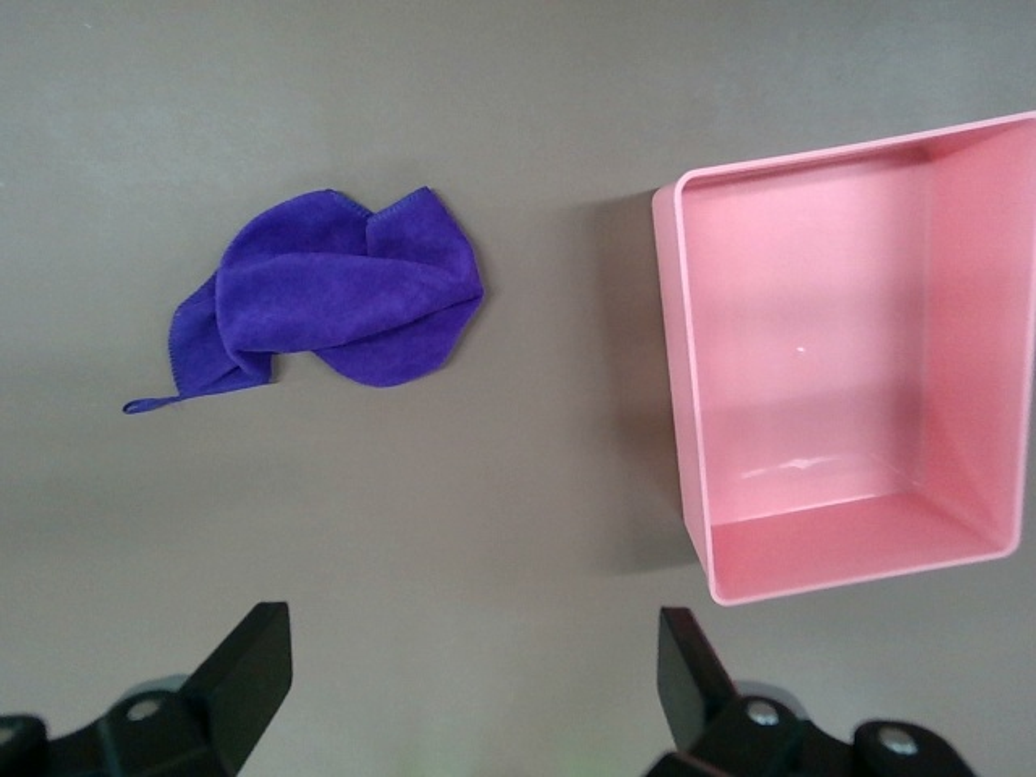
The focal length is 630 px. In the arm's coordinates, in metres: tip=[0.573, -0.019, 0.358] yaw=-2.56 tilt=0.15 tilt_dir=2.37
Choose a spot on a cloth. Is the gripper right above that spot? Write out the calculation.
Cloth: pixel (331, 300)
Where the gripper would land: (489, 347)
Error right in the picture: about -0.115 m
Error up in the picture: about 0.045 m
Picture right, in the arm's axes = (cos(yaw), sin(yaw)) = (cos(-2.56), sin(-2.56)) = (-0.836, -0.549)
Picture up, in the arm's axes = (-sin(yaw), cos(yaw)) = (0.549, -0.836)
Move = error right * picture right + error up * picture up = -0.115 * (-0.836, -0.549) + 0.045 * (0.549, -0.836) = (0.121, 0.026) m
Target = tip + move = (0.573, -0.019) + (0.121, 0.026) = (0.694, 0.007) m
Distance to move = sqrt(0.121^2 + 0.026^2) = 0.124 m
Lined up (within 0.02 m)? 0.124 >= 0.02, so no
